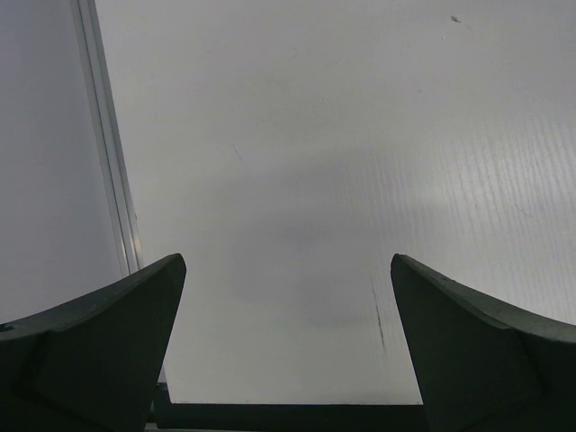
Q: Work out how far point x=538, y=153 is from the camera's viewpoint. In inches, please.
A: around 8.8 in
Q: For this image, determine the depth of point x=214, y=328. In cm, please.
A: around 31.2 cm
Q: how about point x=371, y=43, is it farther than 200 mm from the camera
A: yes
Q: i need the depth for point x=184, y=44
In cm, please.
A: around 29.9 cm
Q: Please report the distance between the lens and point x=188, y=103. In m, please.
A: around 0.302 m
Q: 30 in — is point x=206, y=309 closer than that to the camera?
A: yes
